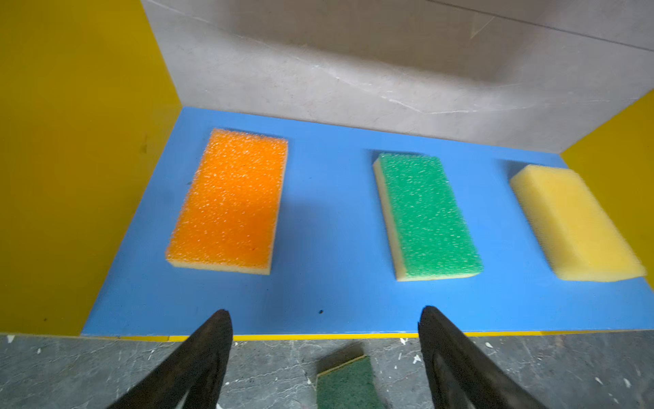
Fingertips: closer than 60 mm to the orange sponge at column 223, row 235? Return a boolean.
False
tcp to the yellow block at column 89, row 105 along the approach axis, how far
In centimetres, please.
8.2 cm.
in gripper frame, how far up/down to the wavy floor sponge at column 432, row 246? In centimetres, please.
3.1 cm down.
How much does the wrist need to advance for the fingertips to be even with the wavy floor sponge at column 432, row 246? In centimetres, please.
8.8 cm.
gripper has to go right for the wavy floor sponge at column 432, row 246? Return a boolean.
True
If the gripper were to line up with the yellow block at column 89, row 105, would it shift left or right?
Left.
